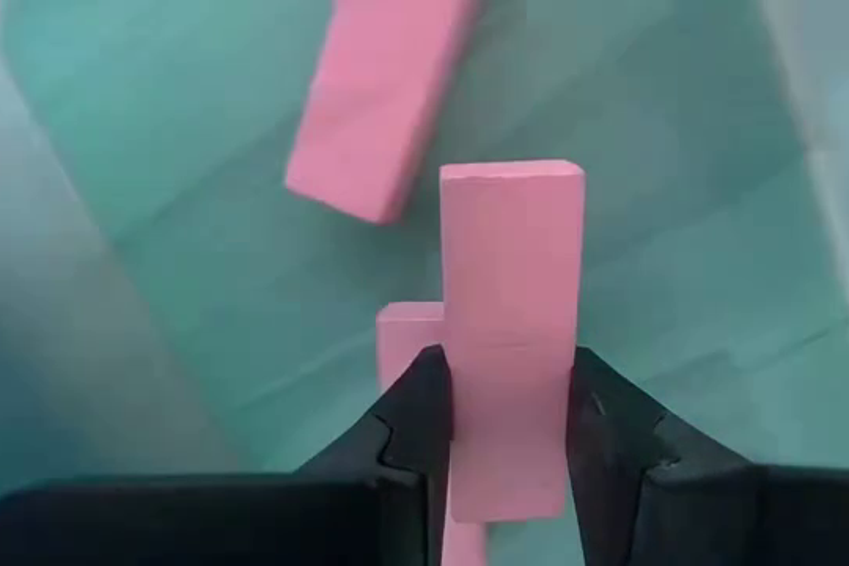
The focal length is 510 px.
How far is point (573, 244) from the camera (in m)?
0.088
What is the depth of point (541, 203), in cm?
8.5
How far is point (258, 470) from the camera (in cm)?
15.4
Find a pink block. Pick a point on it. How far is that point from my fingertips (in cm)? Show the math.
Where the fingertips would meet: pixel (502, 376), depth ≈ 11.0 cm
Pink block: pixel (396, 38), depth ≈ 9.9 cm
Ahead = object depth - fingertip depth = 9.9 - 11.0 = -1.1 cm
Right of the fingertips ≈ -2.1 cm
Down from the fingertips ≈ -6.8 cm
Total distance = √(ahead² + right² + down²) = √((-1.1)² + (-2.1)² + (-6.8)²) = 7.2 cm
